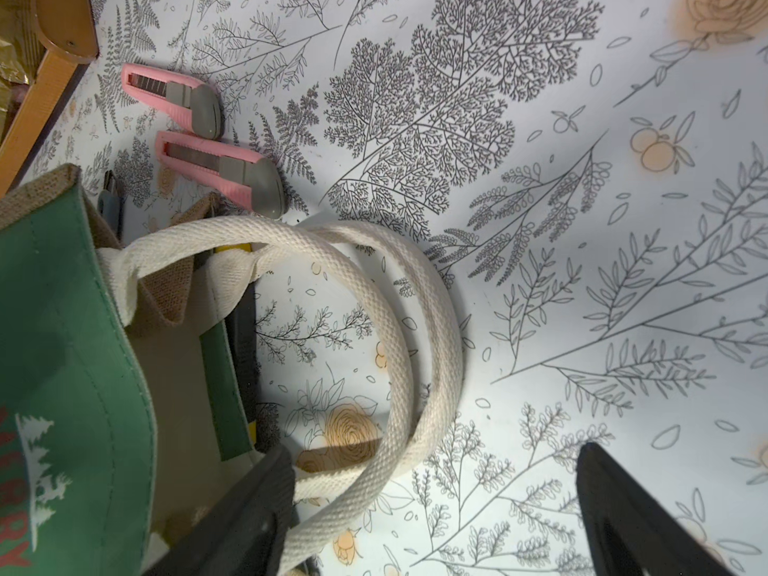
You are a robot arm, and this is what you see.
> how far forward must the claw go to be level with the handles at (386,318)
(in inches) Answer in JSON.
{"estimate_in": 3.1}
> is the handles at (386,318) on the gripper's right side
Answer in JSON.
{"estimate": false}
